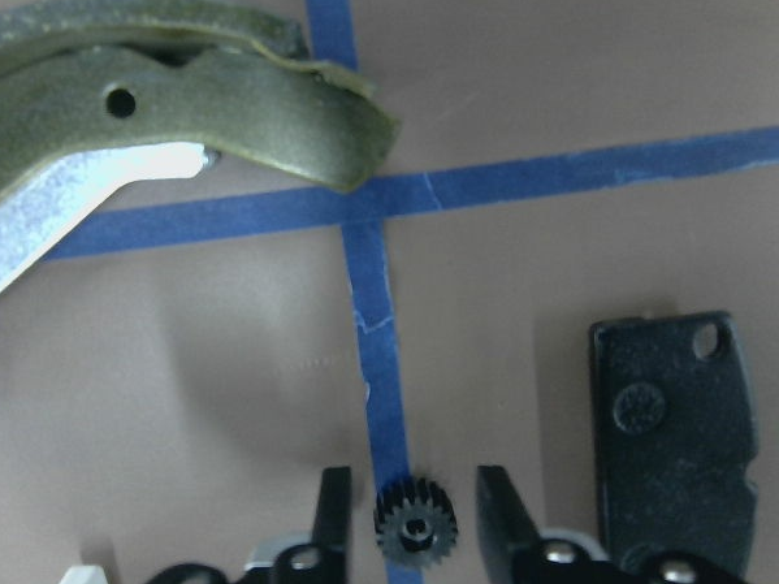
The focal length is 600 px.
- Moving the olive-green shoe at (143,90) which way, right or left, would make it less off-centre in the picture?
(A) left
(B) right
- (B) right
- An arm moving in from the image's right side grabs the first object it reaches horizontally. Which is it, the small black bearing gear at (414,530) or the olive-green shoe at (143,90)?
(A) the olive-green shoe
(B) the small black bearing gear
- (B) the small black bearing gear
